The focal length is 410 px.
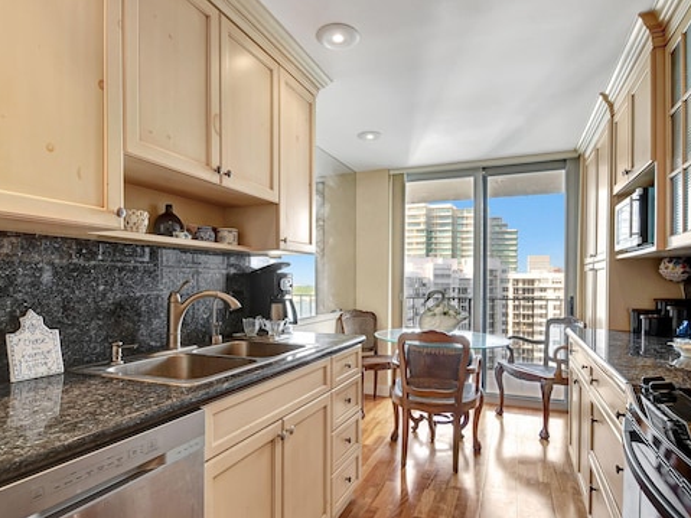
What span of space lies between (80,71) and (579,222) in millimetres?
4100

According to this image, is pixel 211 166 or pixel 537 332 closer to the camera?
pixel 211 166

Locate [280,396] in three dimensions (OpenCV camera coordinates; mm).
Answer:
(-247, 522, 1541)

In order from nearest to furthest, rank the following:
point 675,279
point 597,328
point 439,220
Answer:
point 675,279 → point 597,328 → point 439,220

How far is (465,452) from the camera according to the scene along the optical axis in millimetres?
2933

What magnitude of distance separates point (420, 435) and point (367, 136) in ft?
8.25

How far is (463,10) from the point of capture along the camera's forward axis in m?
1.89

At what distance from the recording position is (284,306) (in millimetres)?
2388

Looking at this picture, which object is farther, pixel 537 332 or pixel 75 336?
pixel 537 332

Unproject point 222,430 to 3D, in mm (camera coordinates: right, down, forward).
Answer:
(-381, 534, 1254)

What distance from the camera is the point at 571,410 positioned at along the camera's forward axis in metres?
2.69

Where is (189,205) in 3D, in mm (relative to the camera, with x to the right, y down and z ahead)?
(-796, -270, 2094)

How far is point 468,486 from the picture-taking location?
246 centimetres

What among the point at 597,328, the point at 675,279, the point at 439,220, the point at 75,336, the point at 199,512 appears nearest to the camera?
the point at 199,512

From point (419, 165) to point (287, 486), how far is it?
3610 mm

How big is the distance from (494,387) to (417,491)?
229 centimetres

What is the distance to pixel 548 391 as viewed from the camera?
3236mm

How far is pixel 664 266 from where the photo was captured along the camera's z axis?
2.53 metres

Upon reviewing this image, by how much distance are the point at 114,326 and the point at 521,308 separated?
380cm

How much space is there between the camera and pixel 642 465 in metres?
1.07

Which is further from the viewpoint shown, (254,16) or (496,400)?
(496,400)

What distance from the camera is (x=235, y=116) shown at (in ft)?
6.23

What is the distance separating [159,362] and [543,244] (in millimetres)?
3758
